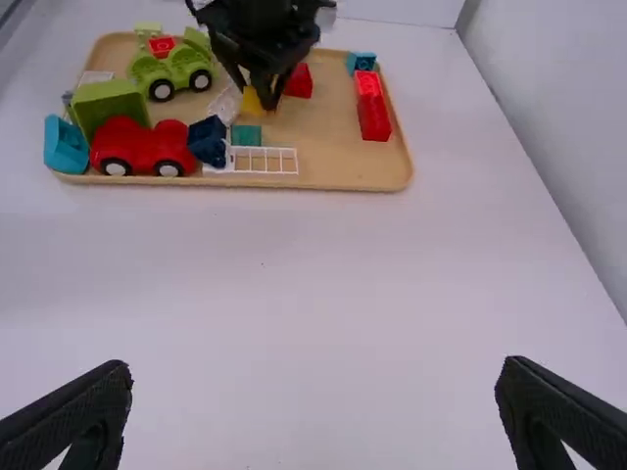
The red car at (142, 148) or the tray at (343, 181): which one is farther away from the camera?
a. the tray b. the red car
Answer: a
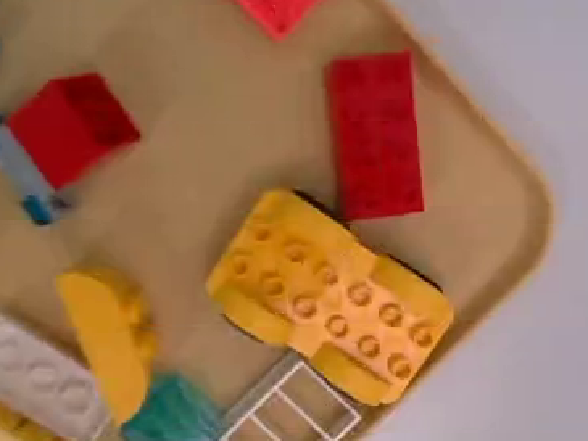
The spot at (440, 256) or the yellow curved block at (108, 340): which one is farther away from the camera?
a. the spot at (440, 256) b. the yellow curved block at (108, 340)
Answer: a
